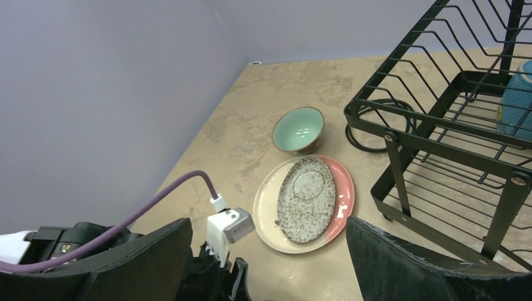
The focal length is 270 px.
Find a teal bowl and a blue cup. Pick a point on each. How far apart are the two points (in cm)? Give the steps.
Teal bowl: at (300, 128), depth ≈ 61.3 cm
Blue cup: at (517, 101), depth ≈ 35.3 cm
Offset in the image plane ≈ 25.8 cm
Depth offset = 61.3 − 35.3 = 26.0 cm
Distance = √(offset in the image plane² + depth offset²) = √(25.8² + 26.0²) = 36.6 cm
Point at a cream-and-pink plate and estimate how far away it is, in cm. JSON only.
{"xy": [270, 207], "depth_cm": 55.7}
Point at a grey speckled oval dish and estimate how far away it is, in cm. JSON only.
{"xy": [307, 197], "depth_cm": 52.2}
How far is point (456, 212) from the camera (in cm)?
39.4
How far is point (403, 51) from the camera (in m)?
0.303
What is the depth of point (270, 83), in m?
0.842
